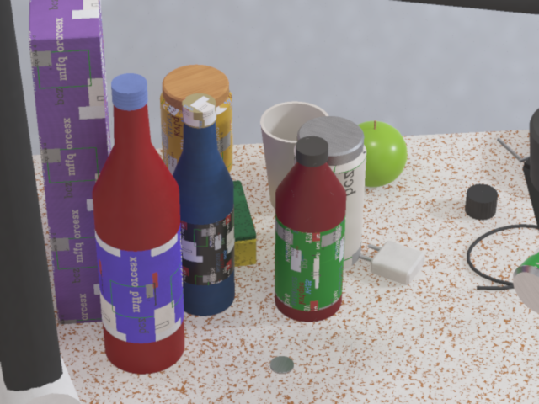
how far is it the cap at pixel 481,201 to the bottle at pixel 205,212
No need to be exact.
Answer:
The direct distance between the cap at pixel 481,201 and the bottle at pixel 205,212 works out to 0.3 m.
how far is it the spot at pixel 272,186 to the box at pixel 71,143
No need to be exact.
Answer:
The direct distance between the spot at pixel 272,186 and the box at pixel 71,143 works out to 0.3 m.
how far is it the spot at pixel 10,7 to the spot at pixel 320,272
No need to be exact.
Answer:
The direct distance between the spot at pixel 10,7 and the spot at pixel 320,272 works out to 0.5 m.
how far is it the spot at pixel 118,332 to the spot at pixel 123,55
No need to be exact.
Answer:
The direct distance between the spot at pixel 118,332 and the spot at pixel 123,55 works out to 0.7 m.
